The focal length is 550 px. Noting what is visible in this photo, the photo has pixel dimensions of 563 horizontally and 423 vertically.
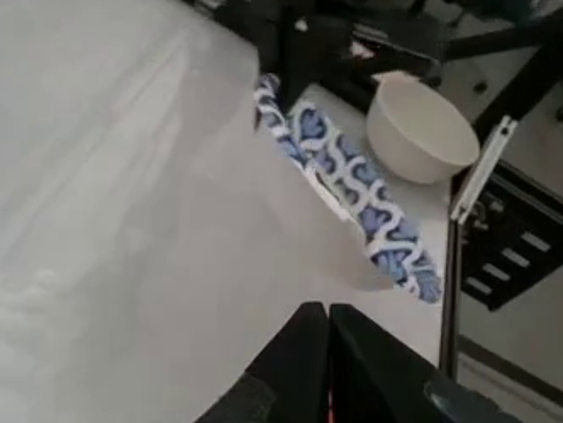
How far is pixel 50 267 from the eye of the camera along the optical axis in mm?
416

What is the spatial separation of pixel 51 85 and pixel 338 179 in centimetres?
31.7

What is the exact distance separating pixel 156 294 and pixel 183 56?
0.355 meters

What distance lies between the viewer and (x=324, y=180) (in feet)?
1.330

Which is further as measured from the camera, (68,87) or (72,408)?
(68,87)

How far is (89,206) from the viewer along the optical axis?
1.541ft

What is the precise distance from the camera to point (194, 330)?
442 mm

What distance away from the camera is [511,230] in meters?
0.825

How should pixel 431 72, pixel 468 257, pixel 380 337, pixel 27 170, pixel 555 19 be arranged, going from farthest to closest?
1. pixel 468 257
2. pixel 555 19
3. pixel 27 170
4. pixel 431 72
5. pixel 380 337

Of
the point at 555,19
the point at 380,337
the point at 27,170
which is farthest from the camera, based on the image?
the point at 555,19

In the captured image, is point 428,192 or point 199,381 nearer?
point 199,381

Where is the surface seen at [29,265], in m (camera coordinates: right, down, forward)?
(-0.190, 0.041, 0.410)

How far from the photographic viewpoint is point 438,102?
2.465ft

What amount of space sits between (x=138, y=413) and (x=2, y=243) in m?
0.164

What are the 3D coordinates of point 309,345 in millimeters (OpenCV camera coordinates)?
(4, 21, 84)

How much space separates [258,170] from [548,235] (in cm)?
47.4

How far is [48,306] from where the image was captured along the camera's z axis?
396 millimetres

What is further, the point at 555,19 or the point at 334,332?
the point at 555,19

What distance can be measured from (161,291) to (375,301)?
0.224m

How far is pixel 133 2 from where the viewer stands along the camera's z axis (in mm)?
712

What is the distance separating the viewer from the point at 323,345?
0.084 m

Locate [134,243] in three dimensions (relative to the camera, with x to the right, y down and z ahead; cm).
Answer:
(-12.5, 2.8, 46.8)

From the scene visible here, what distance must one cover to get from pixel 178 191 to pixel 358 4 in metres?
0.264
